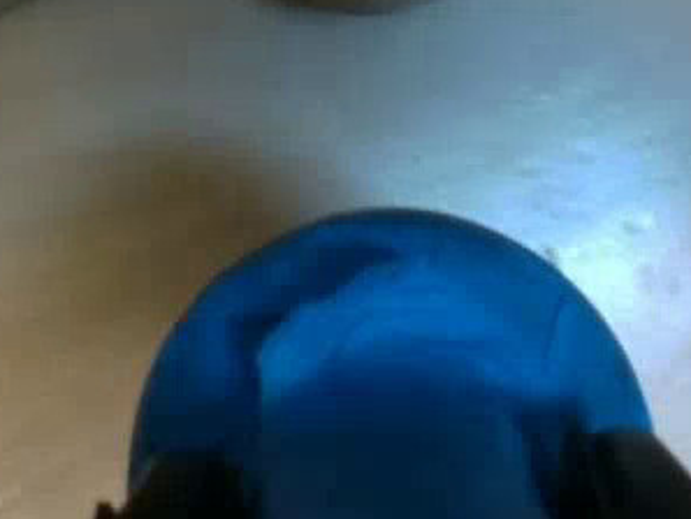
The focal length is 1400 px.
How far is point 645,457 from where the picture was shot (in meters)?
0.11

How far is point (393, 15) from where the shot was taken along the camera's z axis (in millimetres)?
212

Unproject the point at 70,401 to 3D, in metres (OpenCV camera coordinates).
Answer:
(-0.041, 0.021, 0.210)

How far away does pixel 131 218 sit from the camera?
21.0 cm

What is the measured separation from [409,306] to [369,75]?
0.306 feet

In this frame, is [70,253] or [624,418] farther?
[70,253]

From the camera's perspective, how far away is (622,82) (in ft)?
0.71

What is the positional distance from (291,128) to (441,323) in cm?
9.3

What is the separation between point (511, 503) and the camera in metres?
0.10

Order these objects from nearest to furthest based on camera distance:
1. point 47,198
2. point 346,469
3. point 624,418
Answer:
point 346,469 < point 624,418 < point 47,198

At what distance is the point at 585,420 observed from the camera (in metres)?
0.12

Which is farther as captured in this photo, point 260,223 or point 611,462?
point 260,223

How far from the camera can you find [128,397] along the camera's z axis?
0.691ft

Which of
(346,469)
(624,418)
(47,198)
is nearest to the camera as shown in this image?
(346,469)

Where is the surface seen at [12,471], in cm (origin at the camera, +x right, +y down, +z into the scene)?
(-4.9, 3.1, 20.9)

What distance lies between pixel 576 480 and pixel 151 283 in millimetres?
113

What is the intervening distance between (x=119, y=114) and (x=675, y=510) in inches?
5.07

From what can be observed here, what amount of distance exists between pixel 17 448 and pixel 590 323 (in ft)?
0.36

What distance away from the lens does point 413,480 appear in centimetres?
10.0

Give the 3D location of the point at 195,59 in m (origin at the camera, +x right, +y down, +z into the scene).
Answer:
(-0.022, -0.030, 0.210)

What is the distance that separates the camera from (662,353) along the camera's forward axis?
218mm

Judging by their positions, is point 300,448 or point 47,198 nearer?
point 300,448

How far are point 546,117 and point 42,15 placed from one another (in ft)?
0.25
